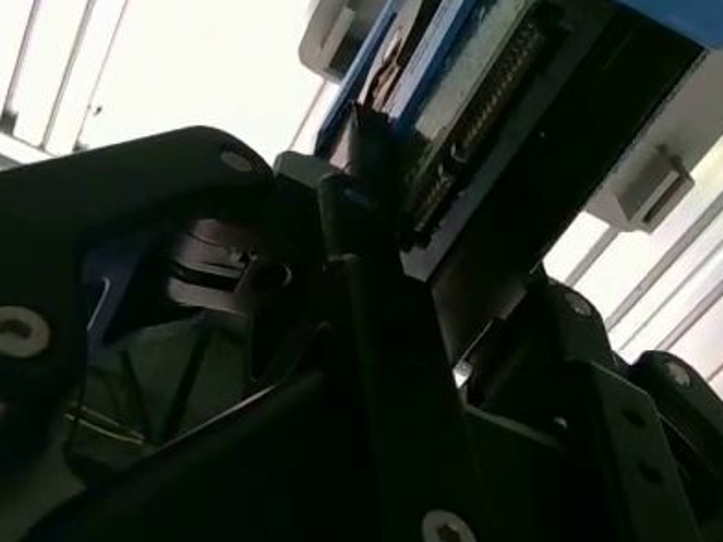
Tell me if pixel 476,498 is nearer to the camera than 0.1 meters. Yes.
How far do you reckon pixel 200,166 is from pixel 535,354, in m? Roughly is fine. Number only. 0.06
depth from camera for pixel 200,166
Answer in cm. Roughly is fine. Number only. 10
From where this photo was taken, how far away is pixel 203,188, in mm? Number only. 101
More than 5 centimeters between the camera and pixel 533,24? Yes.
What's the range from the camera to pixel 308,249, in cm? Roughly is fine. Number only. 11
